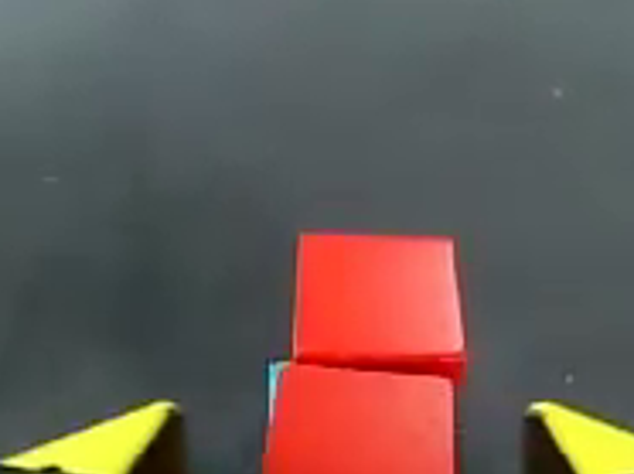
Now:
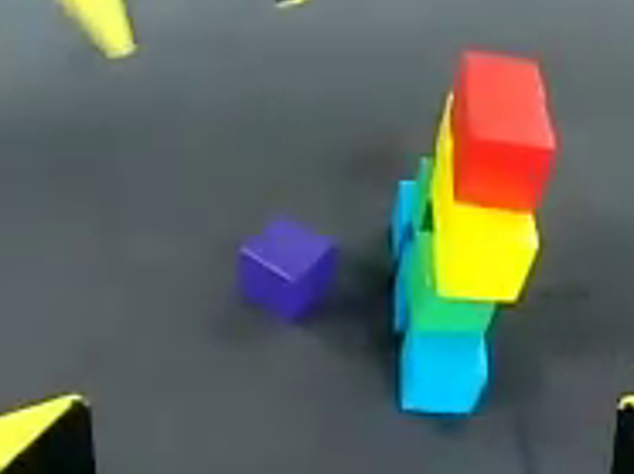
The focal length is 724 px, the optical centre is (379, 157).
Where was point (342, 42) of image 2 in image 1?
[220, 79]
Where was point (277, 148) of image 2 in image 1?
[112, 278]
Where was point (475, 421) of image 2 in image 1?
out of view
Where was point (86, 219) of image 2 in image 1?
out of view
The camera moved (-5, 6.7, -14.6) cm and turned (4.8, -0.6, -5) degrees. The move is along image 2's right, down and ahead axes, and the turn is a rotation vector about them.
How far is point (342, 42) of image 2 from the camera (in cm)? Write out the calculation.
Match in image 1: (220, 79)
Lens distortion: small
Corrected for the turn = (220, 79) rotated by (-4.8, 0.6, 5) degrees = (234, 127)
Parallax in x = 234 − 342 = -108 px
Pixels from centre = 234 − 379 = -145 px
Depth = (focal length × move right − pixels from centre × move ahead) ÷ parallax = (724 × (-5) − (-145) × (-14.6)) ÷ (-108) = (-3620 − 2117) ÷ (-108) = -5737 ÷ (-108) = 53.1 cm
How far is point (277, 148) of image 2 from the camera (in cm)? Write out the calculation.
Match in image 1: (112, 278)
Lens distortion: too large to triangulate
Depth by eye ≈ 41.6 cm
